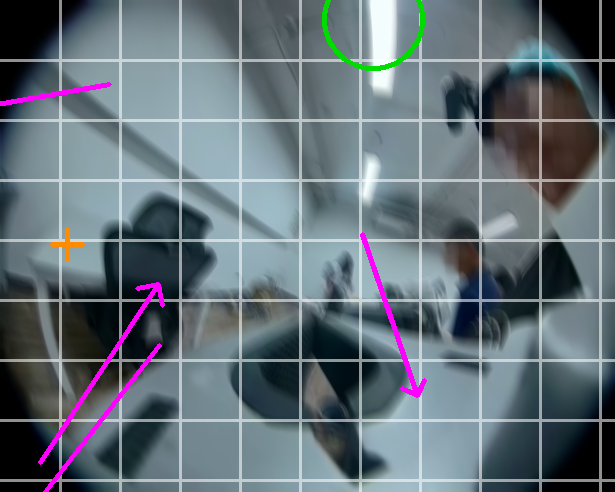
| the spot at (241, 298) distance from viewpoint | 230 centimetres |
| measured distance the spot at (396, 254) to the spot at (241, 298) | 385 centimetres |
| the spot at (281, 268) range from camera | 380 centimetres |
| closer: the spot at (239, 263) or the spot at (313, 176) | the spot at (239, 263) |
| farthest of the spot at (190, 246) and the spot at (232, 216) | the spot at (232, 216) |
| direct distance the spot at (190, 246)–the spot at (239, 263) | 197 centimetres |
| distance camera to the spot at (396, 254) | 363 centimetres |
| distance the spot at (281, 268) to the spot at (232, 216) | 223 centimetres |
